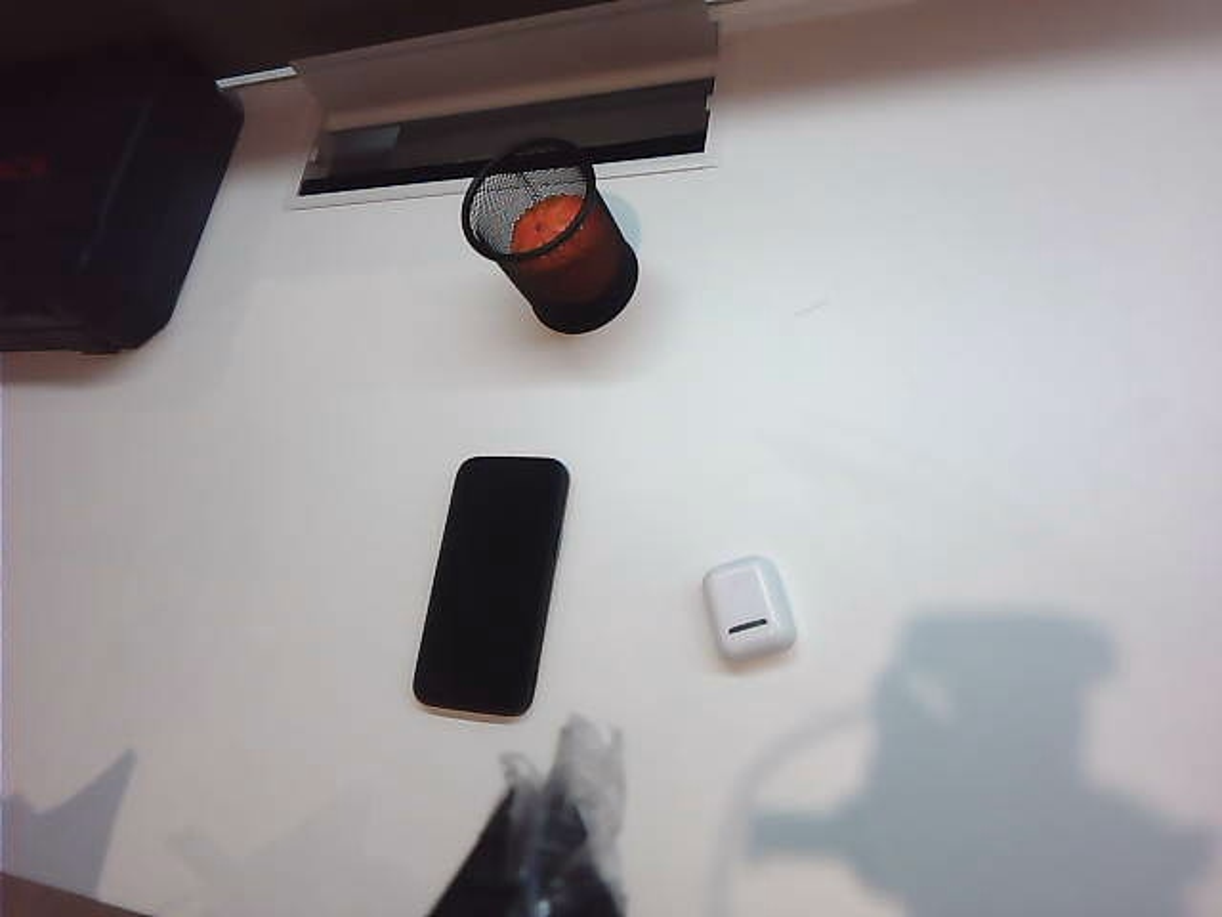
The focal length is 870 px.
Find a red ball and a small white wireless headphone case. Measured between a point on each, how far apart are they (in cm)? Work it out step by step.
Red ball: pixel (550, 234), depth: about 55.7 cm
Small white wireless headphone case: pixel (749, 604), depth: about 47.8 cm
Gap across the image: about 25.2 cm
Depth gap = 55.7 - 47.8 = 7.9 cm
Straight-line distance = sqrt(gap across the image^2 + depth gap^2) = sqrt(25.2^2 + 7.9^2) = 26.4 cm
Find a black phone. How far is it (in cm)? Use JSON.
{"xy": [493, 583], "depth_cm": 55.0}
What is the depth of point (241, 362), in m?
0.721
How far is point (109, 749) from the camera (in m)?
0.618
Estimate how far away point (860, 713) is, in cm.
45.8
